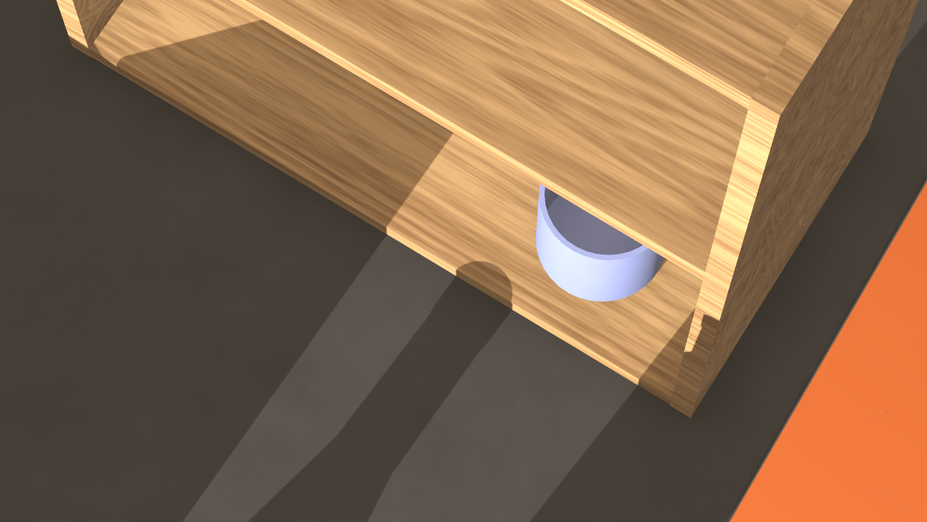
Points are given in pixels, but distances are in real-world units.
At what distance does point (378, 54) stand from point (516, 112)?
7.5cm

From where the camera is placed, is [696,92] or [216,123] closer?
[696,92]

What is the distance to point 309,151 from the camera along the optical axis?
68.30 inches

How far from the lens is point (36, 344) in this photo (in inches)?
67.53

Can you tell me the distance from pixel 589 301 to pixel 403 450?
0.14 m

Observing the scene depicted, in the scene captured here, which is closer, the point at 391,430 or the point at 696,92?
the point at 696,92

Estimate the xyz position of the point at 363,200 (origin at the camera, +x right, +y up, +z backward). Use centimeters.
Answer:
(-5.7, 3.5, -172.6)

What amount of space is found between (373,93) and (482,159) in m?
0.07

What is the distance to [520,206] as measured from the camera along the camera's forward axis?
67.91 inches

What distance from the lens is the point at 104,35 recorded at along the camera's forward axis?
1.76 meters

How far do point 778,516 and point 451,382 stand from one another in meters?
0.96

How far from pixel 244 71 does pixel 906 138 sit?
15.22 inches

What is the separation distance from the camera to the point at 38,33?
1.77 metres

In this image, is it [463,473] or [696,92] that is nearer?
[696,92]

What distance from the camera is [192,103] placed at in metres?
1.74

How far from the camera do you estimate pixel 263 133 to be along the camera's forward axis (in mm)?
1738

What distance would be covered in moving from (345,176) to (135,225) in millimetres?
125

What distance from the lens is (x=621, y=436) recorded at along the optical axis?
1.70m

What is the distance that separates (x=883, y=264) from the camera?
2681 millimetres

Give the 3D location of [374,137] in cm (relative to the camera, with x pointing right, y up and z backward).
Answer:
(-5.2, 7.1, -173.7)

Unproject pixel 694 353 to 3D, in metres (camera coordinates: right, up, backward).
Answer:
(0.122, -0.049, -1.587)
